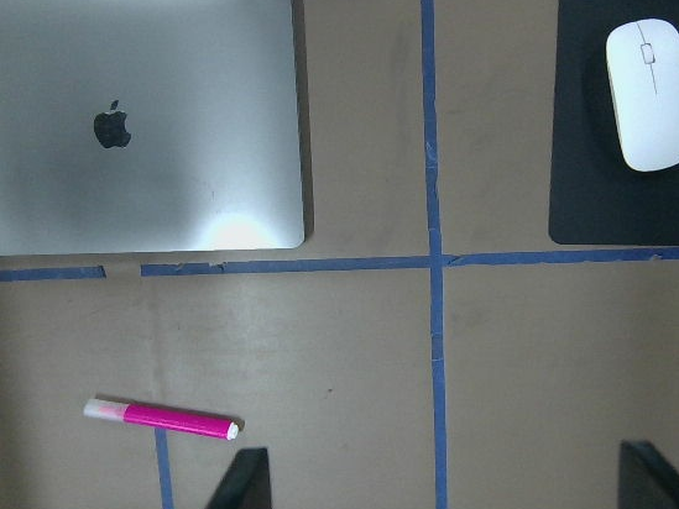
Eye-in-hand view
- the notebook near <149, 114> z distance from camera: 18 in
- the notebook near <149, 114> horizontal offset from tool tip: 8 in left
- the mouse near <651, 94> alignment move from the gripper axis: 7 in right; 6 in up
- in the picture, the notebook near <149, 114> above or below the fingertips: above
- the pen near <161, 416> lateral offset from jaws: 9 in left
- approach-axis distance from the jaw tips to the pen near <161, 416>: 13 in
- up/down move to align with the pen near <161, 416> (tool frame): 5 in down
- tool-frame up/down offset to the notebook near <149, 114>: 5 in up
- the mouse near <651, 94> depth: 17 in
